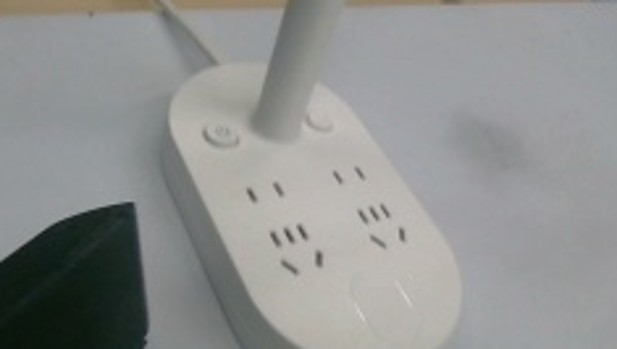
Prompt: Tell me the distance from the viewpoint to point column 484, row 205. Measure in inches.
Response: The camera is 13.0 inches from point column 484, row 205.

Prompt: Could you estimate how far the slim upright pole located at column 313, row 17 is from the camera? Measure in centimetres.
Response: 22.4 centimetres or so.

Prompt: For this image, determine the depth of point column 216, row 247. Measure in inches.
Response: Somewhere near 9.2 inches.

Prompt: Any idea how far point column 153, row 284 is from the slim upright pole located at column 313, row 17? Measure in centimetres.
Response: About 12.7 centimetres.

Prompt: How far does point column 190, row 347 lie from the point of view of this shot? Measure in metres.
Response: About 0.227 metres.

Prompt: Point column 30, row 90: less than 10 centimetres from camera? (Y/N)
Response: N

